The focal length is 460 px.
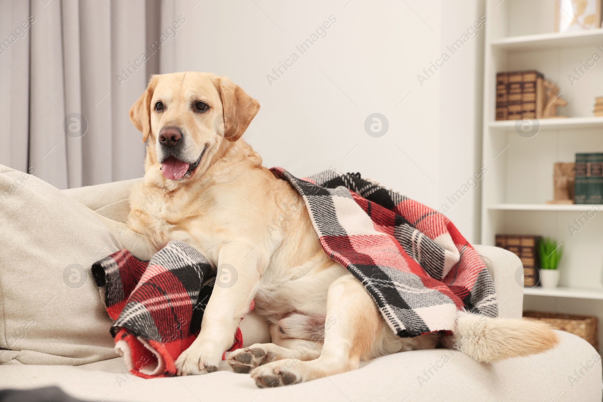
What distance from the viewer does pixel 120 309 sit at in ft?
3.24

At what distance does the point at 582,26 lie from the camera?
2744 mm

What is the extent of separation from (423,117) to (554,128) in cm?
114

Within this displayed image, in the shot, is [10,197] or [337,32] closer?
[10,197]

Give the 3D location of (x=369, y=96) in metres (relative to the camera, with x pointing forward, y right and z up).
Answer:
(2.49, 0.36, 0.56)

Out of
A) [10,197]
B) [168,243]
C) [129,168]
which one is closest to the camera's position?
[10,197]

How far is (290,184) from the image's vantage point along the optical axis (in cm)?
146

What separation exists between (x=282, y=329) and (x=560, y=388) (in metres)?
0.71

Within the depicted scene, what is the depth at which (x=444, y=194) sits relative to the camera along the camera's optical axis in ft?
7.95

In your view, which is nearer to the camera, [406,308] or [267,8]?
[406,308]

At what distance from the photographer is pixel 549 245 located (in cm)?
292

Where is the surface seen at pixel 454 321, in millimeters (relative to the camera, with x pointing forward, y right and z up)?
(1071, 354, -280)

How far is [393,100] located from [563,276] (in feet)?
5.57

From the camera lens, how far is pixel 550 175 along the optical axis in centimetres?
308

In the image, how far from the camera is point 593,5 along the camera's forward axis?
2701mm

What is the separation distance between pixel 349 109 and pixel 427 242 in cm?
134

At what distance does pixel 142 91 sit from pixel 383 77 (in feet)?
4.27

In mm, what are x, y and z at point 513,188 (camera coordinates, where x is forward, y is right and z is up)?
(3174, 1455, 88)

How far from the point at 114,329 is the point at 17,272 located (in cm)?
22

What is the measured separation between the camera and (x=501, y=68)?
3.04 meters

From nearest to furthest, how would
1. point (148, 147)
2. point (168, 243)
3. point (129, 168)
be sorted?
point (168, 243)
point (148, 147)
point (129, 168)

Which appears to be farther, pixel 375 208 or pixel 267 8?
pixel 267 8

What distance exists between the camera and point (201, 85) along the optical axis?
1376 mm
